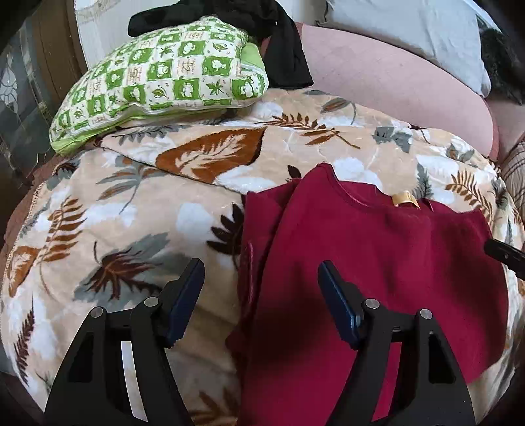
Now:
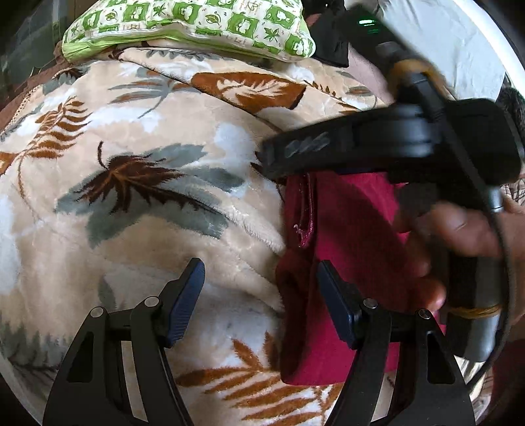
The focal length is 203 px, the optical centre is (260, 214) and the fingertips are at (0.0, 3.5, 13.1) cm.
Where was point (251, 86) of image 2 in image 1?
[210, 150]
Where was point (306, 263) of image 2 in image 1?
[245, 335]
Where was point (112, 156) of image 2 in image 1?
[103, 256]
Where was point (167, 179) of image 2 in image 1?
[140, 272]
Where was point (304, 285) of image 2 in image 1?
[245, 351]
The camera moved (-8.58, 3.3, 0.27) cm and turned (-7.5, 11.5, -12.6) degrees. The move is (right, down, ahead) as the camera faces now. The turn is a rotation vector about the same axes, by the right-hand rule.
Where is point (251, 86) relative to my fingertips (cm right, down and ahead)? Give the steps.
Same point in image 1: (210, 150)
Lens distortion: noticeable, but triangulation still works here
With the camera's turn undone = (210, 150) rotated by (7.5, -11.5, 12.6) degrees = (181, 98)
Shift in x = 181 - 251 = -70 px
Pixels from centre = 181 - 260 = -79 px
Depth = (focal length * move right - pixels from centre * move ahead) / shift = (203 * (-8.58) - (-79) * 0.27) / (-70) = (-1741.74 - (-21.33)) / (-70) = -1720.41 / (-70) = 24.6 cm
Right of the camera: about -1.3 cm
Down from the camera: about -18.3 cm
From the fingertips = (right, down, depth) - fingertips = (-1.3, -18.3, 24.6) - (0.0, 3.5, 13.1) = (-1.3, -21.8, 11.5) cm
Would the fingertips close on that exact spot? no
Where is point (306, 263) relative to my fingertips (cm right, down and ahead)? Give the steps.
Same point in image 1: (245, 335)
Lens distortion: noticeable, but triangulation still works here
With the camera's turn undone = (245, 335) rotated by (7.5, -11.5, 12.6) degrees = (182, 296)
Shift in x = 182 - 306 = -124 px
Pixels from centre = 182 - 260 = -78 px
Depth = (focal length * move right - pixels from centre * move ahead) / shift = (203 * (-8.58) - (-78) * 0.27) / (-124) = (-1741.74 - (-21.06)) / (-124) = -1720.68 / (-124) = 13.9 cm
Right of the camera: about 3.4 cm
Down from the camera: about 3.5 cm
From the fingertips = (right, down, depth) - fingertips = (3.4, 3.5, 13.9) - (0.0, 3.5, 13.1) = (3.4, 0.0, 0.8) cm
Would the fingertips close on that exact spot? maybe
